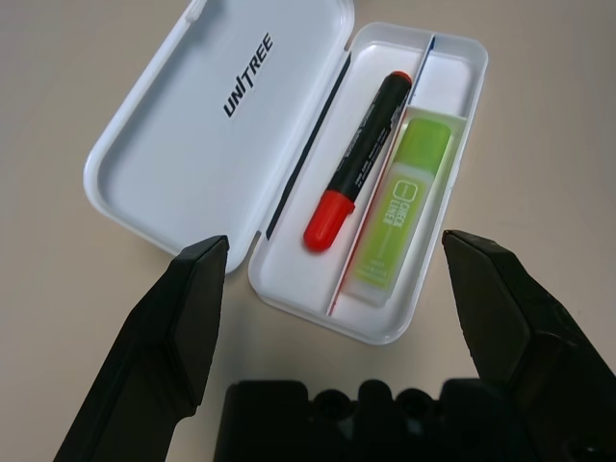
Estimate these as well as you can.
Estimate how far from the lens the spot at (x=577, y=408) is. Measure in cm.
6.6 centimeters
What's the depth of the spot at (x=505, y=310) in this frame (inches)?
3.3 inches
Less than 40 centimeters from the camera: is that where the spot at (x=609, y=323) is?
yes
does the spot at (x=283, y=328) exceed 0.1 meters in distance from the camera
yes
